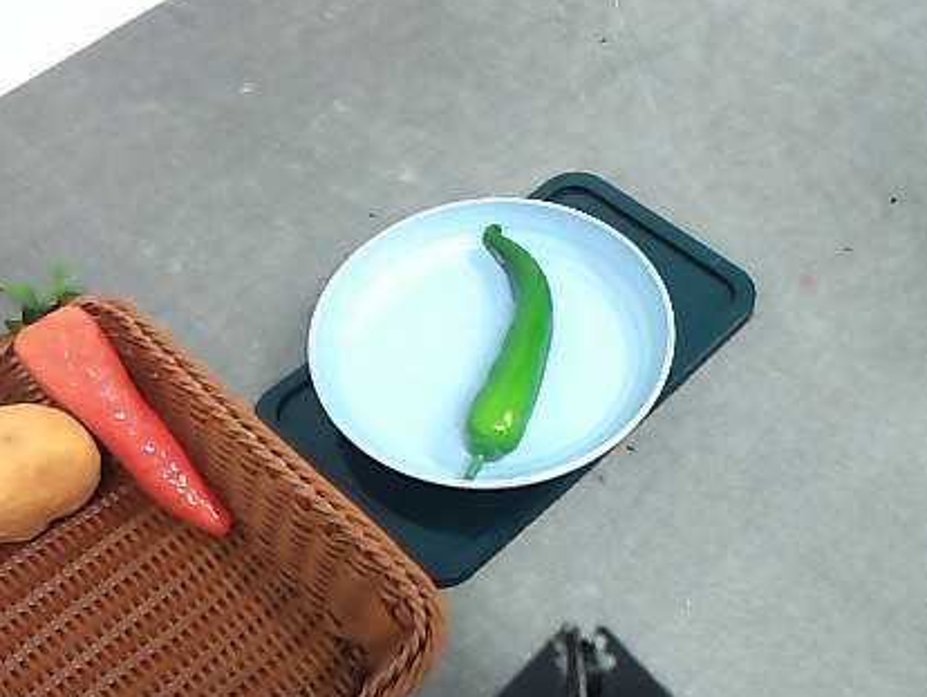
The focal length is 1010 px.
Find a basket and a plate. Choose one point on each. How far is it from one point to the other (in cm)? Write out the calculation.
Basket: at (126, 684), depth ≈ 47.0 cm
Plate: at (415, 310), depth ≈ 59.9 cm
Gap in the image plane ≈ 22.1 cm
Depth gap = 59.9 - 47.0 = 12.9 cm
Total distance = √(gap in the image plane² + depth gap²) = √(22.1² + 12.9²) = 25.6 cm
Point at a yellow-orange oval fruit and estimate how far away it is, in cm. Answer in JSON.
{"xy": [1, 471], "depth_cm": 47.0}
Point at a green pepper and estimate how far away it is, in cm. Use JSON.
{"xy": [504, 404], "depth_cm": 53.1}
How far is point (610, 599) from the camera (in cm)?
50.1
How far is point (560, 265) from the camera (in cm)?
61.2
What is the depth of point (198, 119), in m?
0.698
